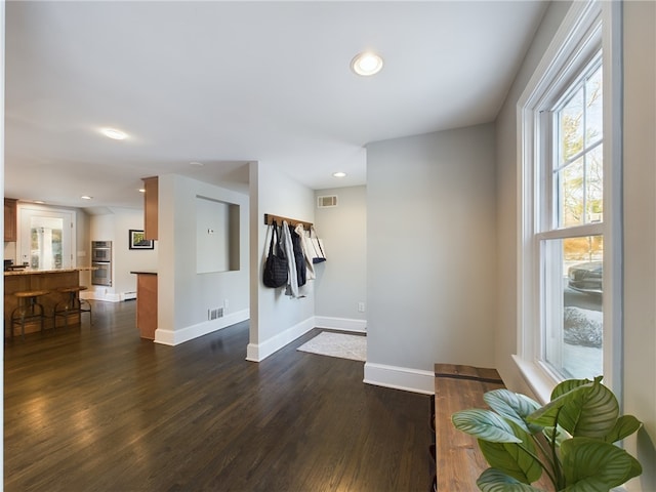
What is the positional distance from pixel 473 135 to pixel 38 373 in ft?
15.3

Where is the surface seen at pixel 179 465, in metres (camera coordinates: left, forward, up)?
(0.87, 1.60, -1.29)

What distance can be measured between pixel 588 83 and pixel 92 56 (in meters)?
2.26

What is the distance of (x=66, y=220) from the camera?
6547 mm

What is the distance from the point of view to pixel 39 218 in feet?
20.0

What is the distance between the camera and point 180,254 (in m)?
3.70

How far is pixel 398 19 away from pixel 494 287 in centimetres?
193

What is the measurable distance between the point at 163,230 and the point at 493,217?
3826 millimetres

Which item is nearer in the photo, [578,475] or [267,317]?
[578,475]

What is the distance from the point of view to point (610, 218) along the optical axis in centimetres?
74

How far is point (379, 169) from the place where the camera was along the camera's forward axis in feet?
8.33

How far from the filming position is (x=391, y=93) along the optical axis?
5.76 feet

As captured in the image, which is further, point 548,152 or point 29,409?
point 29,409

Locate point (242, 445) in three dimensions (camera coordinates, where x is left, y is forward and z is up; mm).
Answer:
(558, 1784, -1300)

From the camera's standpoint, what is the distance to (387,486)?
1.47 meters

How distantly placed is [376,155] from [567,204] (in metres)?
1.61

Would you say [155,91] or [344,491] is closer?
[344,491]

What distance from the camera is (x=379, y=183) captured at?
2.53m

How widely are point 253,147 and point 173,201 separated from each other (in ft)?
5.49

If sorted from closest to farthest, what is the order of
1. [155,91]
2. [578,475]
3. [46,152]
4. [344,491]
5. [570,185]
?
[578,475] < [570,185] < [344,491] < [155,91] < [46,152]

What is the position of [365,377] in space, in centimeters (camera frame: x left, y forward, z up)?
(-36, 260, -125)

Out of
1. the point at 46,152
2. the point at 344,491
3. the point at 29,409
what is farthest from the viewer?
the point at 46,152

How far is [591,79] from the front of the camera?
1.04 m
